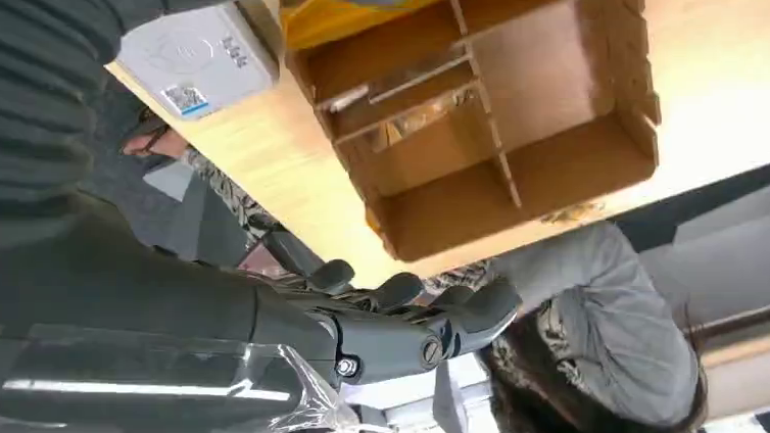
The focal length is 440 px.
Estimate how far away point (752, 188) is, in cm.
243.6
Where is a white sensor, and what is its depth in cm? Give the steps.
Position in the image: (198, 57)
Opposite edges: (141, 85), (253, 34)
Size in the image = √((253 - 141)² + (85 - 34)²) = 123 px
Real size ≈ 8.3 cm
Distance = focal length × real size / size in the image = 440 × 8.3 / 123 = 29.7 cm
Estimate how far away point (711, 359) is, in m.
2.21
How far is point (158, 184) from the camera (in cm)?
144.4
